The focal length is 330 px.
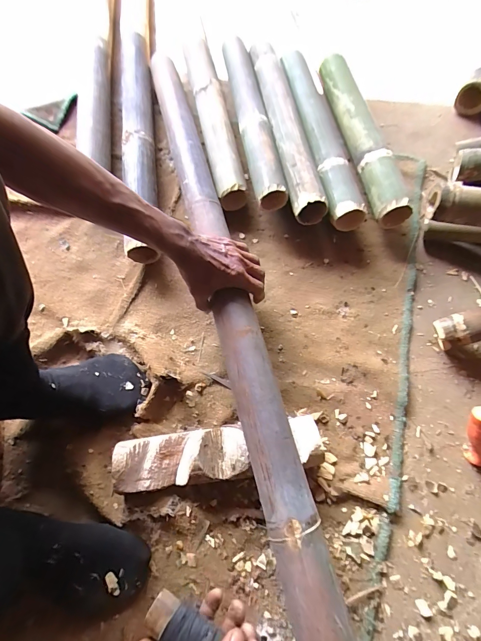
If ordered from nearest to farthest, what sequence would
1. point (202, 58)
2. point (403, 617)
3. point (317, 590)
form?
point (317, 590), point (403, 617), point (202, 58)

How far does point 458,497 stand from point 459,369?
203mm

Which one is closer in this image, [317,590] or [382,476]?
[317,590]

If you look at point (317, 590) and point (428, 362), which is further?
point (428, 362)

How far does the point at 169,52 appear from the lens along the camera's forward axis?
84.1cm

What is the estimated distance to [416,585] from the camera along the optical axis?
0.463m

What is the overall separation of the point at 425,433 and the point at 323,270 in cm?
32.9

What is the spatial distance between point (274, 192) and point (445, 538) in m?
0.605

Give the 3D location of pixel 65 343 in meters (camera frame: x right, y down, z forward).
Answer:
(-0.299, 0.039, 0.569)

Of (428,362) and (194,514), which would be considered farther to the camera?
(428,362)

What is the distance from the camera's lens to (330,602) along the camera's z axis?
0.364 metres

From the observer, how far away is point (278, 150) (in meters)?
0.628

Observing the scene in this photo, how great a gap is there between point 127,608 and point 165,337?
38.8 cm

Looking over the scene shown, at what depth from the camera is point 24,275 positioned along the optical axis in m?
0.315

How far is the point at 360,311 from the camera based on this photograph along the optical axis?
61.1 cm

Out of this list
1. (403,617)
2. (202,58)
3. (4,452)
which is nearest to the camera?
(403,617)

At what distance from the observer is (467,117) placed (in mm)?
758

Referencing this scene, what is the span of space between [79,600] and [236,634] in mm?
252

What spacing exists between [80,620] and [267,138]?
2.679 ft

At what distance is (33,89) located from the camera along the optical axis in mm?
847

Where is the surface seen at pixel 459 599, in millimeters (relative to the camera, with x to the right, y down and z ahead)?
(301, 383, 457)

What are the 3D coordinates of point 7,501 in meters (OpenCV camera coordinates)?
(-0.349, 0.272, 0.500)

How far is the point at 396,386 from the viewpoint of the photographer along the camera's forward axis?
0.551m
